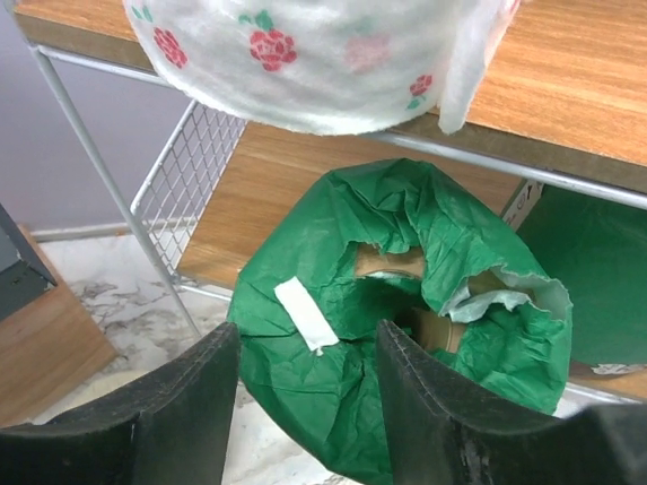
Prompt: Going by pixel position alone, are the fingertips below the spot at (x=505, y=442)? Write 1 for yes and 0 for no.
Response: 0.

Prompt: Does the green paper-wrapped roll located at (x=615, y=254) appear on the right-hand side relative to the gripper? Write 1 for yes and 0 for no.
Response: 1

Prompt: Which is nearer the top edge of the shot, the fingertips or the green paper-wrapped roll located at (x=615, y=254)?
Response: The green paper-wrapped roll located at (x=615, y=254).

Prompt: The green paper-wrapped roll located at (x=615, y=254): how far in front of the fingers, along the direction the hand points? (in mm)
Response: 32 mm.

